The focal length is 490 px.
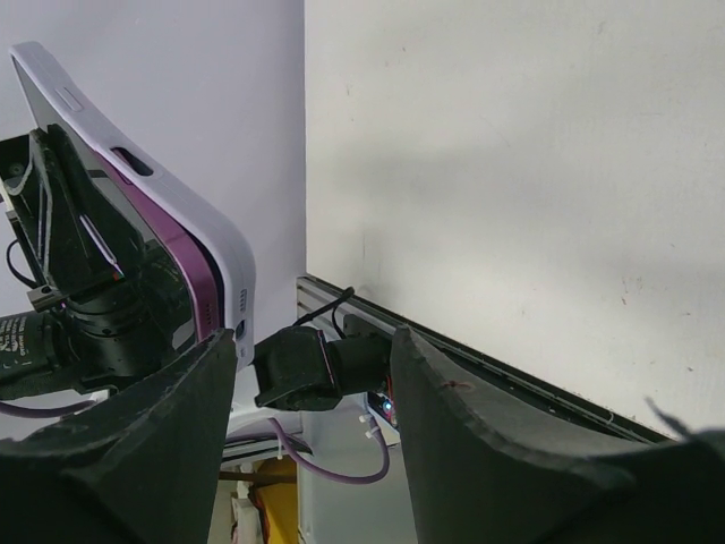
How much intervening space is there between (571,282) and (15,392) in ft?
1.252

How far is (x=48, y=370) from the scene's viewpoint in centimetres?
31.2

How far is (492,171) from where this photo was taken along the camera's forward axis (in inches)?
15.43

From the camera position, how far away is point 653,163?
0.914 ft

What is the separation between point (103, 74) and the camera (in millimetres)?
652

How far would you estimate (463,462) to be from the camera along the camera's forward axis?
0.079 m

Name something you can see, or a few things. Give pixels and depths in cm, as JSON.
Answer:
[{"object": "purple phone", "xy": [204, 285], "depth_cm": 15.2}, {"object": "case", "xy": [179, 204], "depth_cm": 14.9}]

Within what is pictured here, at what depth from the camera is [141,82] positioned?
0.674 meters

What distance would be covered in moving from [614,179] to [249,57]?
0.602 metres

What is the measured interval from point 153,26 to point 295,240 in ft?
1.247

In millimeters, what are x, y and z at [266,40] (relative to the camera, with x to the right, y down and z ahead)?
(-147, -354, 737)

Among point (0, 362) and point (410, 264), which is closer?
point (0, 362)

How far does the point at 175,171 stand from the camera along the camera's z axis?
0.720 metres

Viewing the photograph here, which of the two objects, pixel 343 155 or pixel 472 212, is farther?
pixel 343 155

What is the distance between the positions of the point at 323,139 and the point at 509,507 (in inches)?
26.82

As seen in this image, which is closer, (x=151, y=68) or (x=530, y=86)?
(x=530, y=86)

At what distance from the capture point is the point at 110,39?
647mm

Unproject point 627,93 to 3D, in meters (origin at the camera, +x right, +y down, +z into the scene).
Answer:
(0.148, -0.101, 0.289)
